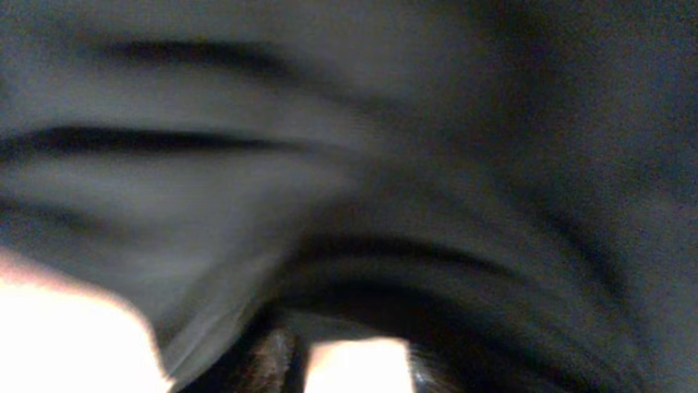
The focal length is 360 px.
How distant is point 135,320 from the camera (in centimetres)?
14.5

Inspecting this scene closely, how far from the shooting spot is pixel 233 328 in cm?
12.8

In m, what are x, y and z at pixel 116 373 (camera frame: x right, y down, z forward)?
(-0.105, 0.081, 0.160)

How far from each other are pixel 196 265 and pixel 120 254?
3.3 centimetres

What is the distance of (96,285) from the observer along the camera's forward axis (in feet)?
0.471

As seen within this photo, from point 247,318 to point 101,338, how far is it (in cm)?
7.8

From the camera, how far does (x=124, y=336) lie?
0.148 metres

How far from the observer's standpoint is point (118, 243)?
13.7 cm

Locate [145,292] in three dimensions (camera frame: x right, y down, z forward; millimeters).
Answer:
(-81, 39, 142)

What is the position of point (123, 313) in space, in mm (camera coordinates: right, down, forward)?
(-92, 49, 145)

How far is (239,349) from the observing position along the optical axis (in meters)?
0.067

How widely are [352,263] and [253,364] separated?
52 millimetres

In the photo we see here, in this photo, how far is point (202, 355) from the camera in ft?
0.455

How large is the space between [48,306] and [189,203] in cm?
8.9

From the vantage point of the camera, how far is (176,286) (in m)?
0.138

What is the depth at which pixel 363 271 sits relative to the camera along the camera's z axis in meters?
0.115

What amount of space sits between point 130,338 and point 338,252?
0.103 meters
